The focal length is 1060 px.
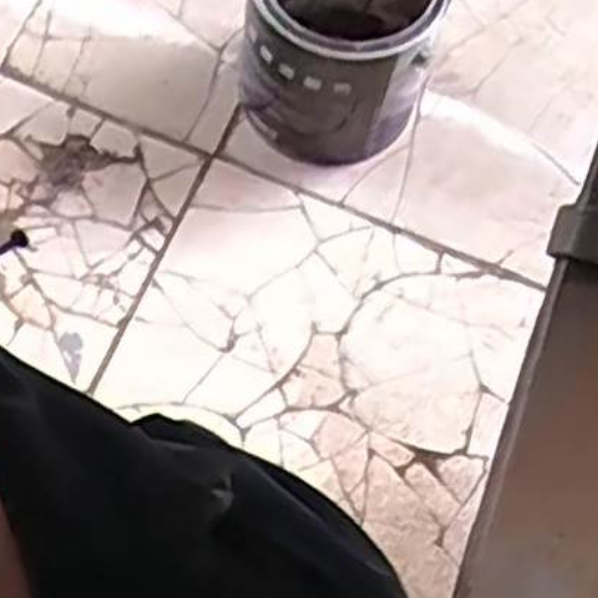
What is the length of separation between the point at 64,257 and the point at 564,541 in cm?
46.9

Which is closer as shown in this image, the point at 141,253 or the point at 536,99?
the point at 141,253

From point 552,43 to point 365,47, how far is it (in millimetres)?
240

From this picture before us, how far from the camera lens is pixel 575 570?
1.681 feet

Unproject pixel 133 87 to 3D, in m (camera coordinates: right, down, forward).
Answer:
(-0.138, -0.175, 0.883)

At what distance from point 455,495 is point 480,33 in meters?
0.384

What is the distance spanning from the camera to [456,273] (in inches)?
33.73

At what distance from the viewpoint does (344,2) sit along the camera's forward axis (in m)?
0.865

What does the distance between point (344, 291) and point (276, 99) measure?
0.509ft

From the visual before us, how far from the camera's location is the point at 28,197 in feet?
2.771

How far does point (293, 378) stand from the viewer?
82.0 centimetres

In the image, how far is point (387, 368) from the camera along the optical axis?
829 mm

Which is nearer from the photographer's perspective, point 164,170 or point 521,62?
point 164,170

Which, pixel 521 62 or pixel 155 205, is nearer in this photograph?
pixel 155 205

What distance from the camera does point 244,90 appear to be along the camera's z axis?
0.853 meters

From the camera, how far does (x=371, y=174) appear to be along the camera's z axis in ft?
2.830

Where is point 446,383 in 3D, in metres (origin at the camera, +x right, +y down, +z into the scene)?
(0.113, 0.065, 0.829)

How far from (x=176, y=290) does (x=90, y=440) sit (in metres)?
0.517

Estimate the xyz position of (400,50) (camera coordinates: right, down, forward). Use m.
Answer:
(0.069, -0.170, 0.748)

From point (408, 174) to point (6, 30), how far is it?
35.1cm

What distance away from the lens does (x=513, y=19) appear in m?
0.956
